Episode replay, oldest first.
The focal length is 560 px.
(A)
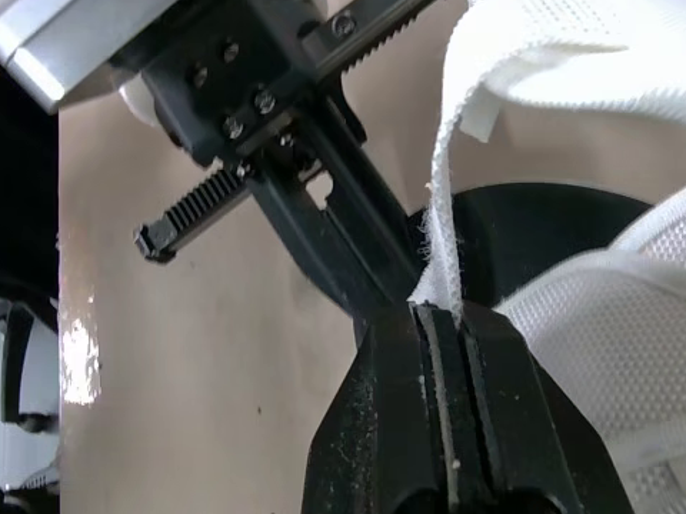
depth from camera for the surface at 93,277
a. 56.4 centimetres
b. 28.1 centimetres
b
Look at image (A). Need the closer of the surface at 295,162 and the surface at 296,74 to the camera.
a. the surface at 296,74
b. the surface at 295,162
a
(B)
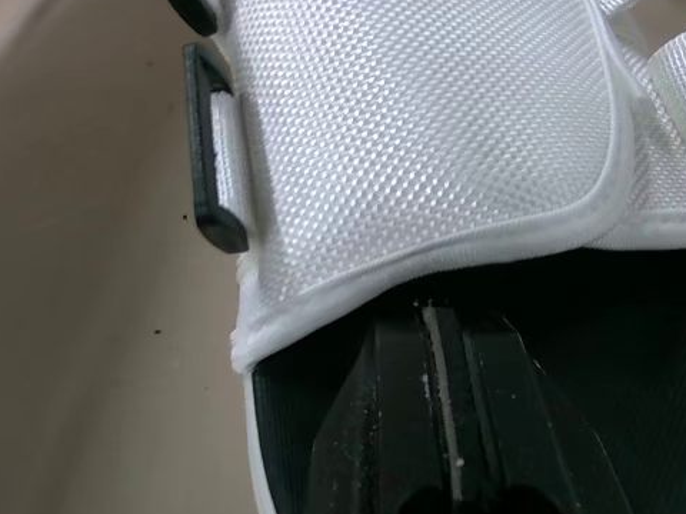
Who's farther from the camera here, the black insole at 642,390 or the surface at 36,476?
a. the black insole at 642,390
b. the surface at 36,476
b
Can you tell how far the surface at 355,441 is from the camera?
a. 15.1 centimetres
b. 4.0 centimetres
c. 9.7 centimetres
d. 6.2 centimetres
d
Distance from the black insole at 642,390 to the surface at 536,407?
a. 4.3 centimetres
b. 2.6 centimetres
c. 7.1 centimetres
a
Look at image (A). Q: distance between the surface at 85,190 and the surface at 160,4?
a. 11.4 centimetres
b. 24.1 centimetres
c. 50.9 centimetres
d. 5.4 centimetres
b
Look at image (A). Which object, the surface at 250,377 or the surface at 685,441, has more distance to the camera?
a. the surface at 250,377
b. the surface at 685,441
a
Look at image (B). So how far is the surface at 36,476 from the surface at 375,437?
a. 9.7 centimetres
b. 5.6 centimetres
a
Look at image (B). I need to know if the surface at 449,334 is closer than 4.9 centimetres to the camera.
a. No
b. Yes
a
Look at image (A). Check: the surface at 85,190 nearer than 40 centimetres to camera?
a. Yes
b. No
a
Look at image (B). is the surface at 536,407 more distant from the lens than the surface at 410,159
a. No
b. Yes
a
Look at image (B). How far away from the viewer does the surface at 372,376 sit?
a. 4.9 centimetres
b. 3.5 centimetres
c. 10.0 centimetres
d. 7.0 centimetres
d
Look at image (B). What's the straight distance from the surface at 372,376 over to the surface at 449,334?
1.3 centimetres
